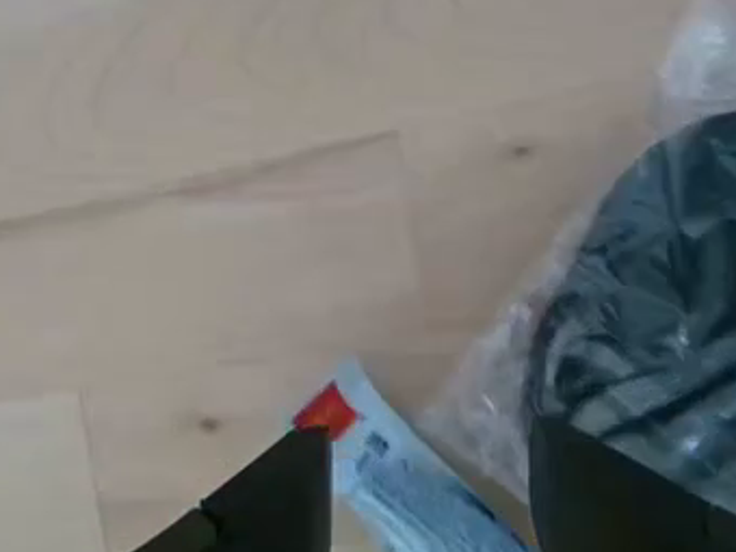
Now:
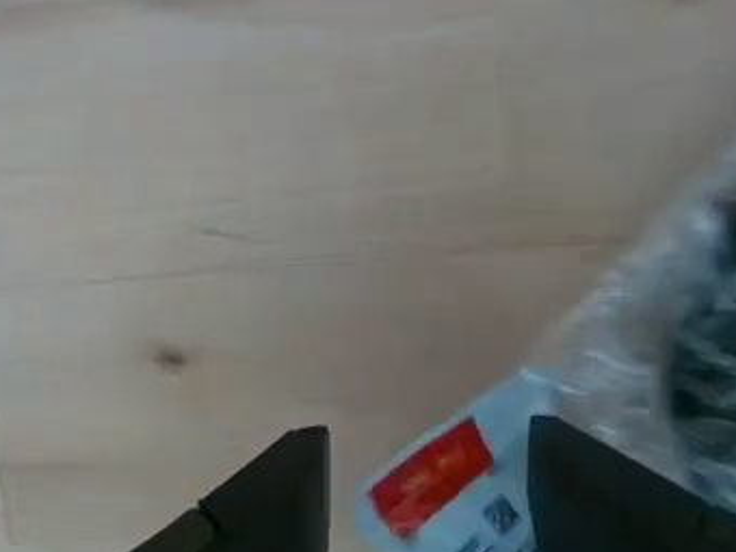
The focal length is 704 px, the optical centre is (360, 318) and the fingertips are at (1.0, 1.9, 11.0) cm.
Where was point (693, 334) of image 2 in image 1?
[533, 388]
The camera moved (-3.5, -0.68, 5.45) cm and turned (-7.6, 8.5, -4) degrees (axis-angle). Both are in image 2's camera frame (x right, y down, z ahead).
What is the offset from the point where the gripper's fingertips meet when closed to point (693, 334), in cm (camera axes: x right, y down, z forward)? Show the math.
Match in image 1: (533, 388)
Lens distortion: small
Corrected for the turn = (533, 388) rotated by (7.6, -8.5, 4) degrees = (423, 302)
Shift in x = 423 - 693 = -270 px
Pixels from centre = 423 - 360 = 63 px
Depth = (focal length · move right - pixels from centre · move ahead) / shift = (704 · (-3.5) - 63 · 5.45) / (-270) = (-2464 - 343.35) / (-270) = -2807.35 / (-270) = 10.4 cm
Right of the camera = (x - centre x) · depth / focal length = (693 - 360) · 10.4 / 704 = 4.9 cm
Down from the camera = (y - centre y) · depth / focal length = (334 - 318) · 10.4 / 704 = 0.2 cm
Offset = (right, down, depth) - fingertips = (4.9, 0.2, 10.4) - (1.0, 1.9, 11.0) = (3.9, -1.7, -0.6) cm
Would closing now pinch that exact spot? maybe
